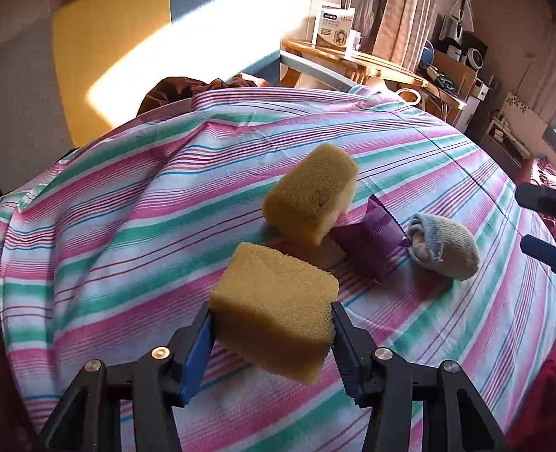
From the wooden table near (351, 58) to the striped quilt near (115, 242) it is 0.974 m.
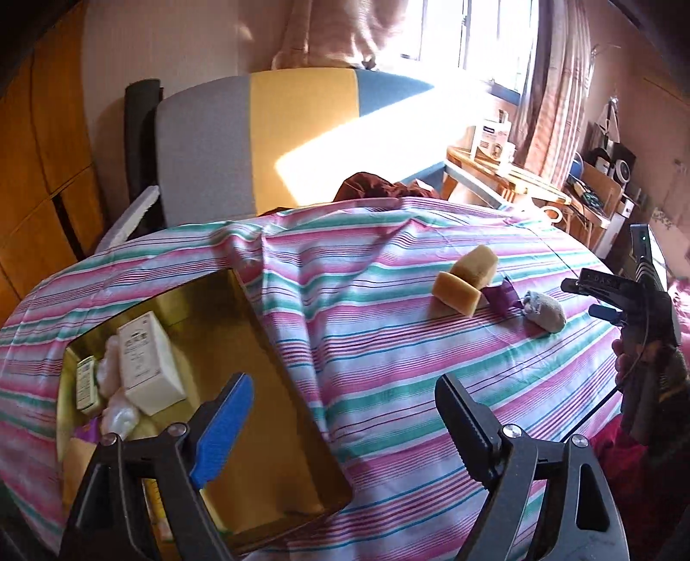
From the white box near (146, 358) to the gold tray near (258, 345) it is 0.128 m.
